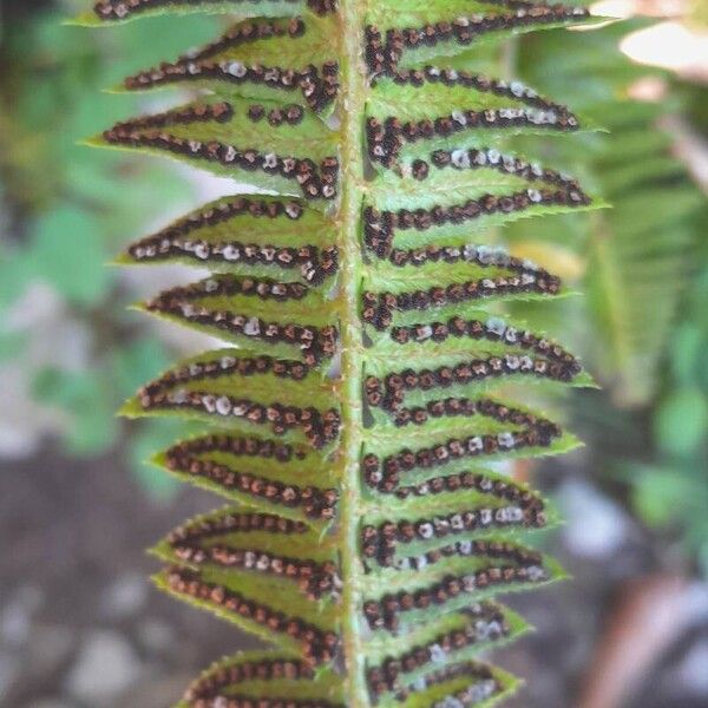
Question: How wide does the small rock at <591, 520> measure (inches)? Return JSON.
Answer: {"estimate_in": 0.7}

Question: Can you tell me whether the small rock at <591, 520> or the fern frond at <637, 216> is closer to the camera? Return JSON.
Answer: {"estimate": "fern frond"}

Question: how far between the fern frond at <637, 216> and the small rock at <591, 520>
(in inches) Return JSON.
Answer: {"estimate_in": 3.6}

